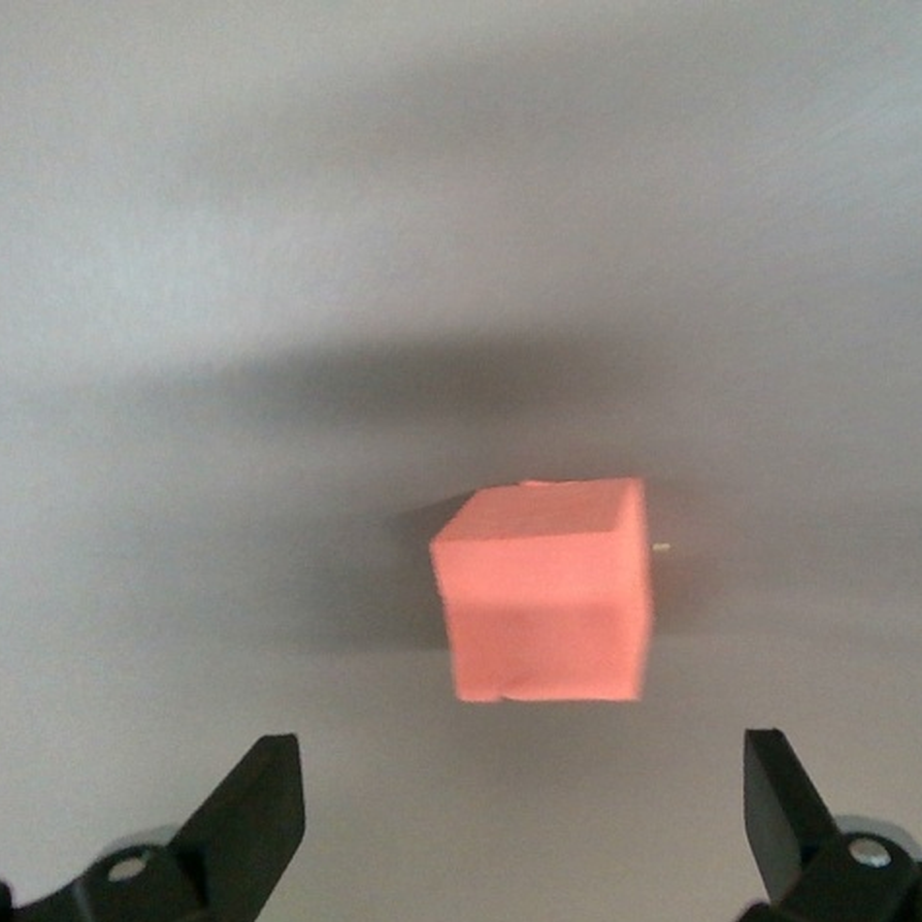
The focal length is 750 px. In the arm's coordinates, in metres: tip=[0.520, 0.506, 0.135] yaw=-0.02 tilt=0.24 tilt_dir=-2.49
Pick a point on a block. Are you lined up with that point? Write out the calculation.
Block: pixel (540, 592)
Going straight down, the gripper lands at: (576, 611)
Gap right in the picture ≈ -0.011 m
Gap up in the picture ≈ 0.006 m
Picture right, in the arm's axes = (cos(yaw), sin(yaw)) = (cos(-0.02), sin(-0.02)) = (1.000, -0.020)
Picture up, in the arm's axes = (-sin(yaw), cos(yaw)) = (0.020, 1.000)
Move = gap right · picture right + gap up · picture up = -0.011 · (1.000, -0.020) + 0.006 · (0.020, 1.000) = (-0.011, 0.006) m
Goal = tip + move = (0.520, 0.506) + (-0.011, 0.006) = (0.509, 0.512) m
Length of the move = √((-0.011)² + 0.006²) = 0.013 m
Lined up (within 0.02 m)? 0.013 < 0.02, so yes
